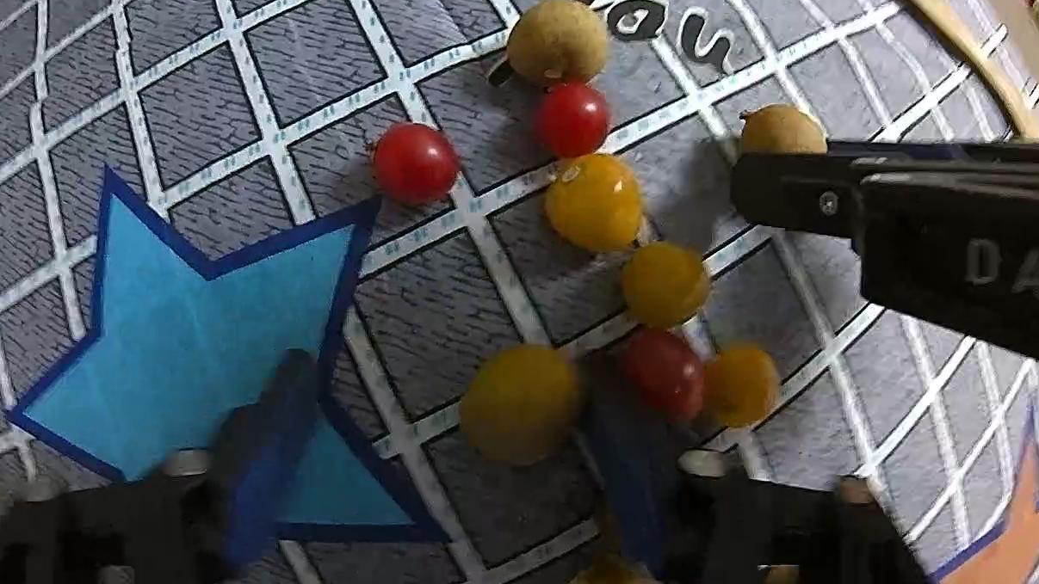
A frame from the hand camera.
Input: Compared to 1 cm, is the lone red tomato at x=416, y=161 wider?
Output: Yes
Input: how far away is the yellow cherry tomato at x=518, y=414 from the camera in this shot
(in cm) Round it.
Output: 10
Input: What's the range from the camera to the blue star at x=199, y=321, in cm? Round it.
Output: 13
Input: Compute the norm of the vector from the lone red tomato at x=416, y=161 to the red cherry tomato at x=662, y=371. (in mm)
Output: 73
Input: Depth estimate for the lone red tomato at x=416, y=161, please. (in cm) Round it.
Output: 12
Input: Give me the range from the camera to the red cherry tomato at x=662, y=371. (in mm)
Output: 106
